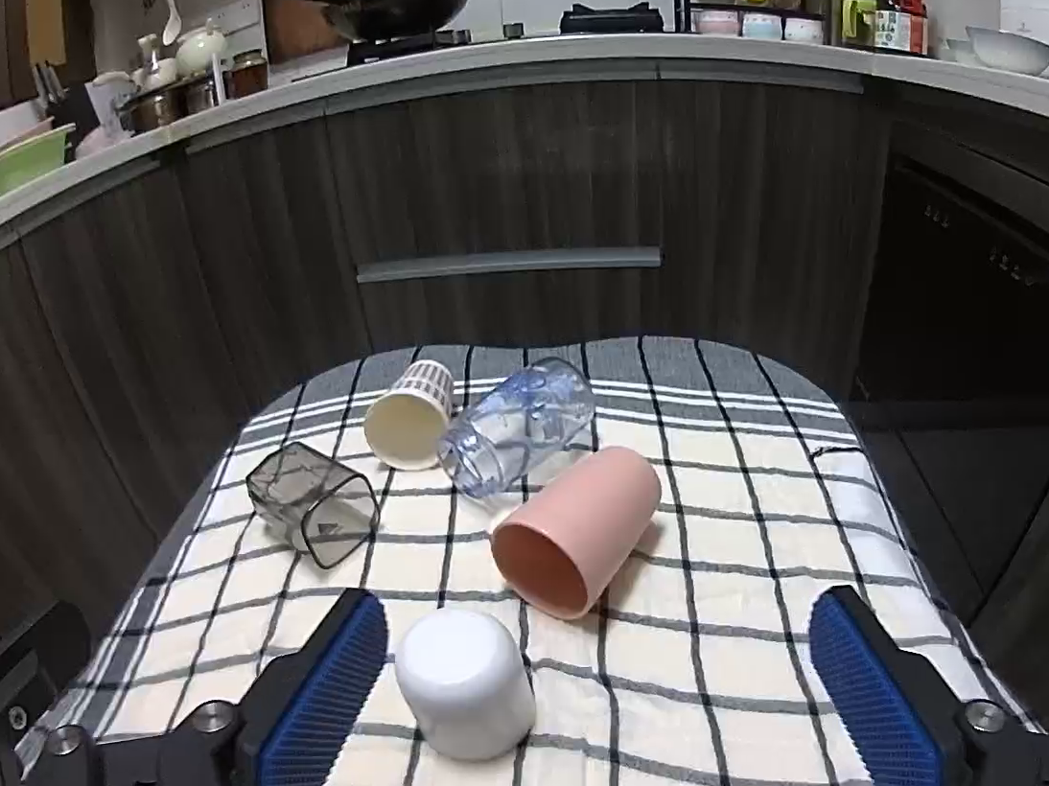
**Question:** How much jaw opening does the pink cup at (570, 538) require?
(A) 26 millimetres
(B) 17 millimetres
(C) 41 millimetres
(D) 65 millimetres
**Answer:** D

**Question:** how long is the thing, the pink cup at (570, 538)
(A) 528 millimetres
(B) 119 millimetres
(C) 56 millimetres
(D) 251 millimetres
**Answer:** B

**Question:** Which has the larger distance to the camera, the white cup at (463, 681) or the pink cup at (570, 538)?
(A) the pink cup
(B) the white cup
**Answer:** A

